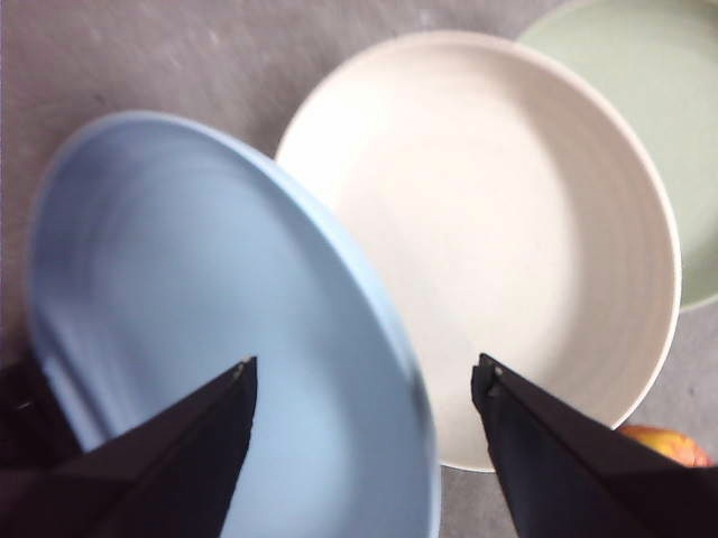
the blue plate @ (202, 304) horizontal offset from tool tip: left 7 centimetres
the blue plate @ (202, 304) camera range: 21 centimetres
